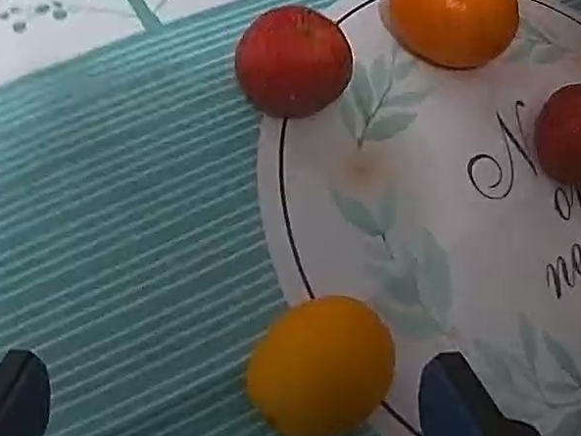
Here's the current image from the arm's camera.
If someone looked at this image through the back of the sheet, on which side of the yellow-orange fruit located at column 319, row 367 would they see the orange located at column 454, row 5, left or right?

left

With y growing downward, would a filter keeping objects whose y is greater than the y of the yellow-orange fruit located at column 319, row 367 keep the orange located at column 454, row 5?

no

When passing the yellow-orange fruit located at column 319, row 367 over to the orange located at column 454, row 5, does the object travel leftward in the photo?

no

